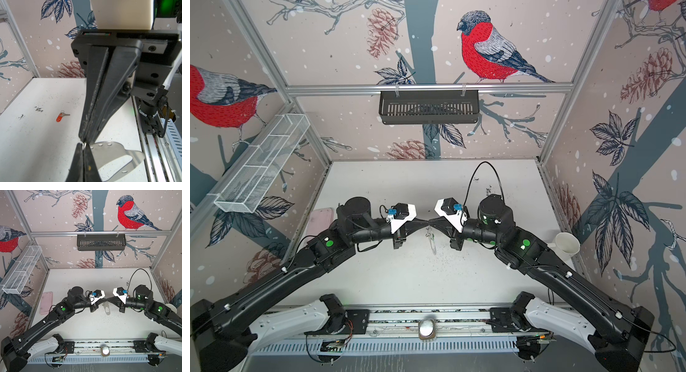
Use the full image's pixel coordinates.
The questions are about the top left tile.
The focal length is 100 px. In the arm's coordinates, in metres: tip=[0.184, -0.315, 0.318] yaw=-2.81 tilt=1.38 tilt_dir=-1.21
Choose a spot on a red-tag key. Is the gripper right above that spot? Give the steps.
Red-tag key: pixel (60, 116)
Where the gripper would land: (81, 148)
Offset right in the picture ~ -0.150 m
Offset up in the picture ~ 0.282 m
Picture right, in the arm's axes = (cos(yaw), sin(yaw)) = (cos(-2.81), sin(-2.81)) = (-0.946, -0.326)
Picture up, in the arm's axes = (-sin(yaw), cos(yaw)) = (0.326, -0.946)
Move = offset right * picture right + offset up * picture up = -0.150 * (-0.946, -0.326) + 0.282 * (0.326, -0.946) = (0.234, -0.218) m
Goal = tip + move = (0.184, -0.315) + (0.234, -0.218) = (0.418, -0.533) m
Length of the move = sqrt(0.234**2 + (-0.218)**2) = 0.320 m
Lined up (within 0.02 m)? 0.320 >= 0.02, so no
